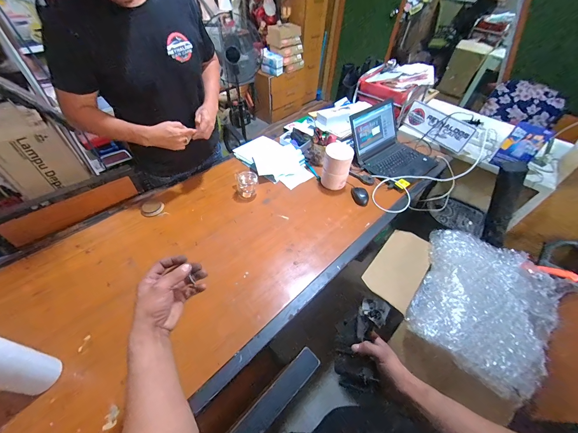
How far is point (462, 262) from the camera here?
35.68 inches

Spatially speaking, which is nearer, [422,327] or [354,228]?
[422,327]

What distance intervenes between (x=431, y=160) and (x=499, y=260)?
1.835 ft

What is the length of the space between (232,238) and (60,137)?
1.663m

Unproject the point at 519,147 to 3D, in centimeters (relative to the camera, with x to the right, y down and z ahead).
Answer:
(117.5, -35.1, 126.0)

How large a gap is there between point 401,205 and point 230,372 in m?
0.916

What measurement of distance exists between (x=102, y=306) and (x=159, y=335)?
0.505m

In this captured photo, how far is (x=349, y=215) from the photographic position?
1015 millimetres

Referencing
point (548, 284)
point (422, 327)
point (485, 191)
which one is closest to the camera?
point (422, 327)

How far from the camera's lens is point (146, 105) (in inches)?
34.51

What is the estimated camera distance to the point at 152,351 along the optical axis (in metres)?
0.362

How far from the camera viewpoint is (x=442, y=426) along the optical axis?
1.315ft

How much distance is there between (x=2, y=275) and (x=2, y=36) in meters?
1.551

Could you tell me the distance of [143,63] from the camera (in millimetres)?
816

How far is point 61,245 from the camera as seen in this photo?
0.872 metres

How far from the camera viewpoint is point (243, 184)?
1.031 metres

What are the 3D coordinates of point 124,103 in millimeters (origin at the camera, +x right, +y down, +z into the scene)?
(-572, -391, 860)

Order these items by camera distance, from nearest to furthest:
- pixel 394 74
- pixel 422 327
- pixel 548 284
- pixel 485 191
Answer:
pixel 422 327 → pixel 548 284 → pixel 485 191 → pixel 394 74

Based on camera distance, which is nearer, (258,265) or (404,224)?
(258,265)

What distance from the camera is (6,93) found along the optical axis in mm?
1379

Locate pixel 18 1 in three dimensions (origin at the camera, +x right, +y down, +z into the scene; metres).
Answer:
(-1.509, -1.201, 1.381)

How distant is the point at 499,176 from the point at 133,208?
183.4cm

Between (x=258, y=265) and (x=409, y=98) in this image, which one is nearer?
(x=258, y=265)
